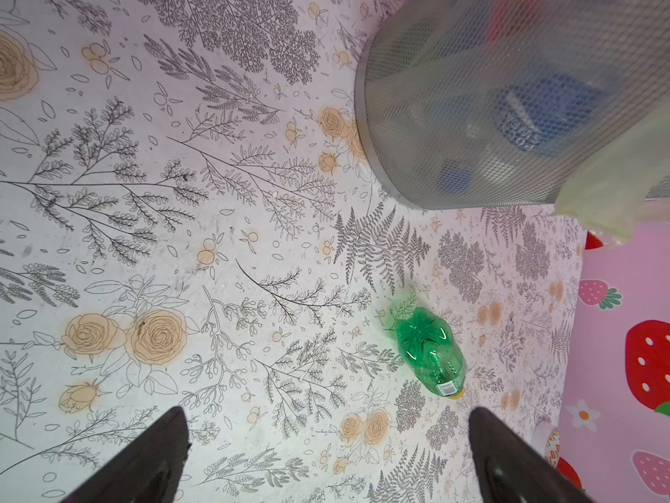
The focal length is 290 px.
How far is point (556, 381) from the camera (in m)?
0.66
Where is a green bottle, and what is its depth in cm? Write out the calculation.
Location: (429, 347)
Endpoints: (414, 369), (455, 340)
Span in pixels = √((455 − 414)² + (369 − 340)²) = 50 px
Physical span ≈ 5.3 cm
Depth = focal length × physical span / span in pixels = 290 × 5.3 / 50 = 30.7 cm
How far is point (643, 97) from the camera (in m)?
0.15
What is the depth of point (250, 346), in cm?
26.0
